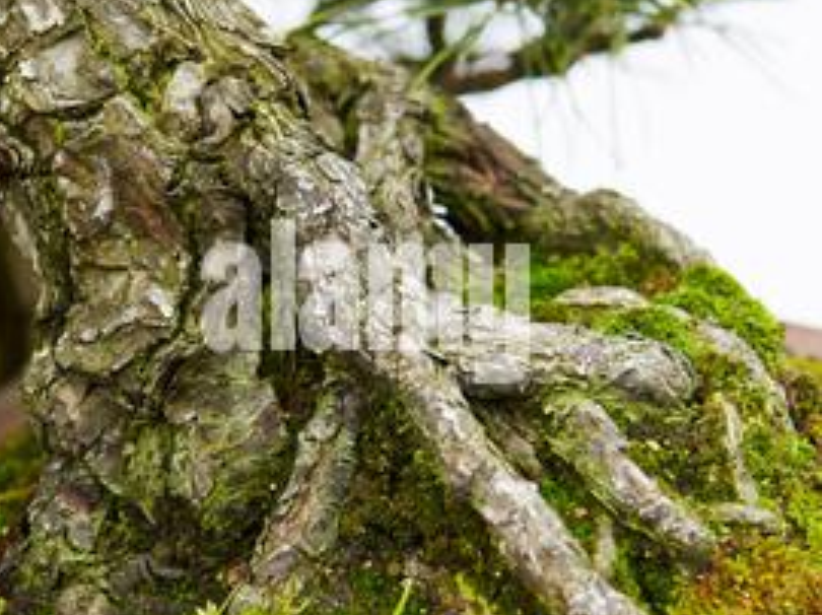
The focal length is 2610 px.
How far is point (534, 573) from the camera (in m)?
0.69
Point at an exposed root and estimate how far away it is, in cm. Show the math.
Position in the image: (309, 500)
Edge pixels: (266, 604), (351, 385)
Size in pixels = sqrt((351 - 266)^2 + (604 - 385)^2) = 235 px
Actual size: about 6.5 cm
Depth = focal length * actual size / size in pixels = 2610 * 6.5 / 235 = 72.2 cm
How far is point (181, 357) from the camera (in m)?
0.73
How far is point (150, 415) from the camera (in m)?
0.74
